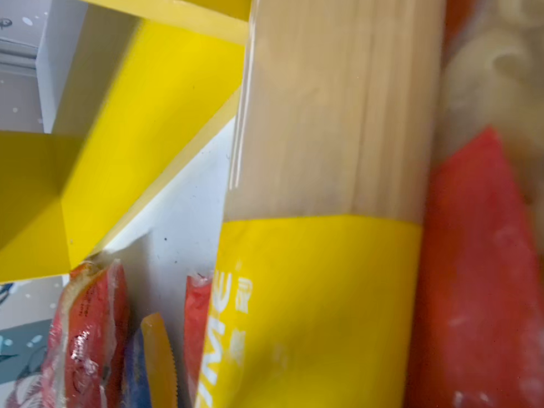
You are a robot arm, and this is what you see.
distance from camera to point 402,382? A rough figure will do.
78 mm.
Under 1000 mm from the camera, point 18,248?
Yes.
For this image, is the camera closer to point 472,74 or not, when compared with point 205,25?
Yes.
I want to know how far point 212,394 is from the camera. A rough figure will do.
85 mm.
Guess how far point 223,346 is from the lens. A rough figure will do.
85 mm.
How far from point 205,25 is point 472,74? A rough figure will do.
101 mm.
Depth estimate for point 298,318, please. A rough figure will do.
76 mm.
